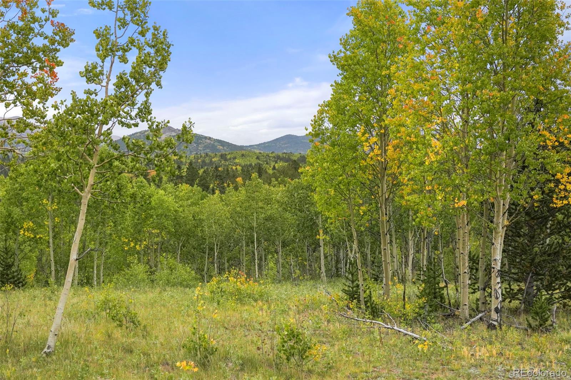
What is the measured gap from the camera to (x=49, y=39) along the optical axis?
393 inches

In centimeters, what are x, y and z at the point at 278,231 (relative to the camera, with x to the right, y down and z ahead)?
(-97, 586, 4559)

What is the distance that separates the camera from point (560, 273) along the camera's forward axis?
1345 cm

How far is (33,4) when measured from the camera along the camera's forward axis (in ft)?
31.4

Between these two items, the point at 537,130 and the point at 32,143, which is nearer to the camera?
the point at 32,143

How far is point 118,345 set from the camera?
9.23 m

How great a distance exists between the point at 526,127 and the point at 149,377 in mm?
12482

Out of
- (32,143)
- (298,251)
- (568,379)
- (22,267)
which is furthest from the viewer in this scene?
(298,251)

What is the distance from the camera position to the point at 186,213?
48.3 meters

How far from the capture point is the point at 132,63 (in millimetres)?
8430

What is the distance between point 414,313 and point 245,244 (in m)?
44.9

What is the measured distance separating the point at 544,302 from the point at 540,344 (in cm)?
351

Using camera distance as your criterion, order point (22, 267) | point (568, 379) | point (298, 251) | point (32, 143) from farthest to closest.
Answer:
point (298, 251) → point (22, 267) → point (32, 143) → point (568, 379)

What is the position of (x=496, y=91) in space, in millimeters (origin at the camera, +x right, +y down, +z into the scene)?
(6945, -3258, 10734)

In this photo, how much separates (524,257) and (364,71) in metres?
10.3

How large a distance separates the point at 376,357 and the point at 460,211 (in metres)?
6.52

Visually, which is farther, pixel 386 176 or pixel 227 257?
pixel 227 257

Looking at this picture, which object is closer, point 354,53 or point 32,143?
point 32,143

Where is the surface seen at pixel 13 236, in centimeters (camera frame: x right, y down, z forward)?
(-3051, 525, 3653)

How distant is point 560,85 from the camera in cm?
1109

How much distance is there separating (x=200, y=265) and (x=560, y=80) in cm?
6070

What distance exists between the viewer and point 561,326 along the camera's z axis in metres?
12.5

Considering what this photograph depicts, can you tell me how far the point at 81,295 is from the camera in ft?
64.0
